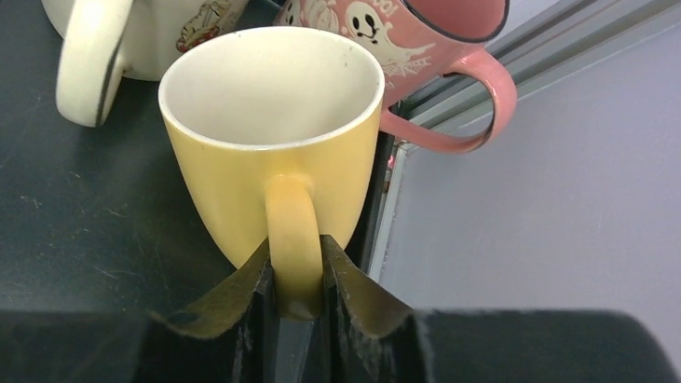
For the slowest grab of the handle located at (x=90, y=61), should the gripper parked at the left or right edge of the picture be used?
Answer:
right
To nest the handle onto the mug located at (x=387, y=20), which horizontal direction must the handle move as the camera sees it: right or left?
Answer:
right
